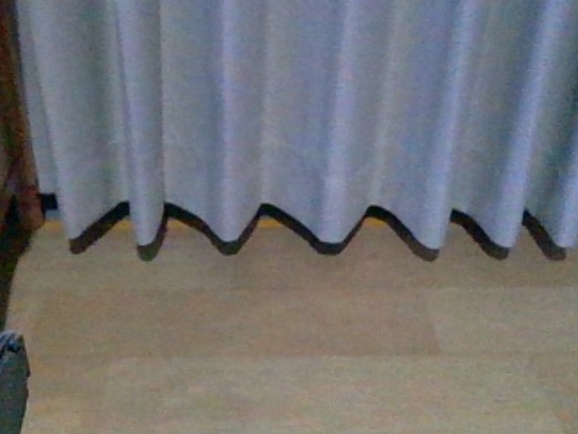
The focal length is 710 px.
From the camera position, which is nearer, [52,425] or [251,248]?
[52,425]

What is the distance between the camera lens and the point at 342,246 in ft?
3.39

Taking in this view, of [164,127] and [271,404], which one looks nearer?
[271,404]

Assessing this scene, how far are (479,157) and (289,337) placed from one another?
0.37m

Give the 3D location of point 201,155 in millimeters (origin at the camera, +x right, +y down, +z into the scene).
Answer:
(-123, -86, 986)

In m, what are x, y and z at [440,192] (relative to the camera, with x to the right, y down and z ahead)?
(0.196, -0.032, 0.933)

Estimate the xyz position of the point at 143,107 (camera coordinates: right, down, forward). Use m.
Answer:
(-0.189, -0.142, 0.906)

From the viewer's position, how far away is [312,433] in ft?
2.51

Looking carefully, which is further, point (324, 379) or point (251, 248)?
point (251, 248)

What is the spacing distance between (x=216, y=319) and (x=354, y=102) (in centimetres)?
32.6

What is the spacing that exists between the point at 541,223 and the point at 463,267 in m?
0.18

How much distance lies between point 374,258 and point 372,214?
4.46 inches

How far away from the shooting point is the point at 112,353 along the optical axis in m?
0.85

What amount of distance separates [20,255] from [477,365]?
635 millimetres

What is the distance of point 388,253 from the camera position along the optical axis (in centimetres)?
102.3

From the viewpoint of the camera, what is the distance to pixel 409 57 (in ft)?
2.97

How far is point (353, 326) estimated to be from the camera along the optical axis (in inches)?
35.29

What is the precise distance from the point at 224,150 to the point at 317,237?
19.4 cm

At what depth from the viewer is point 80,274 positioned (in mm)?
961

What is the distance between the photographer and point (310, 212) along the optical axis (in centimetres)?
102.7

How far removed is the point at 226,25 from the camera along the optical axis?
84.3 centimetres
